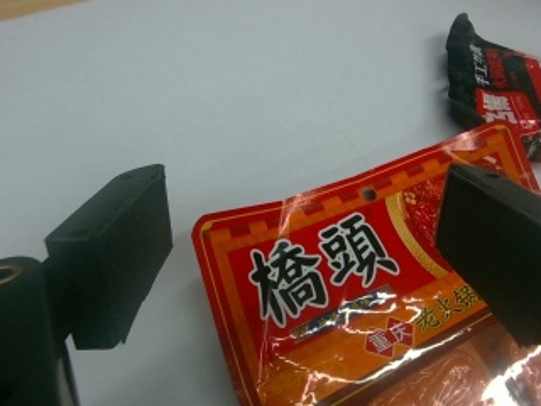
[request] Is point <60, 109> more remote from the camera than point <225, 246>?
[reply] Yes.
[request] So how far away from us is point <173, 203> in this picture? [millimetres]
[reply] 178
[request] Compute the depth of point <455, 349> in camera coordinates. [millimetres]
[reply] 142
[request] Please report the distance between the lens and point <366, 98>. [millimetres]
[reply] 232
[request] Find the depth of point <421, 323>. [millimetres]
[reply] 148
